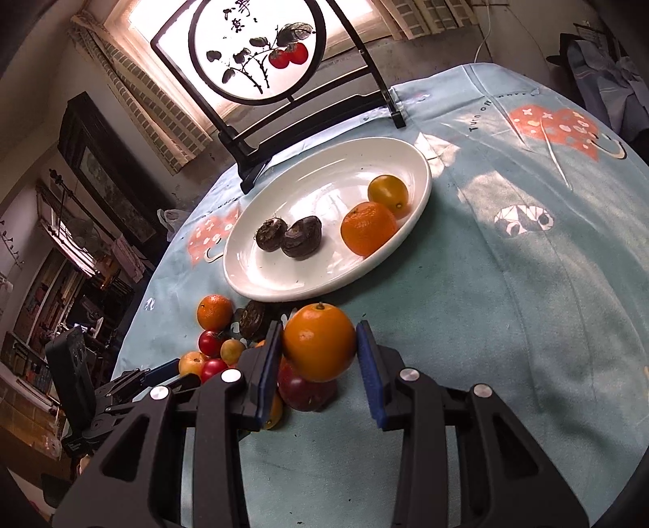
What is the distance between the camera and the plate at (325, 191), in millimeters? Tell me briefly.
Around 324mm.
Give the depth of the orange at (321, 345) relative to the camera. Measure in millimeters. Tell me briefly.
Depth: 105mm.
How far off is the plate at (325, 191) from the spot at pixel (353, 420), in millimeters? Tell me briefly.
Approximately 273mm.
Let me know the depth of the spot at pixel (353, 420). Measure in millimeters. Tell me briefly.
About 139mm.
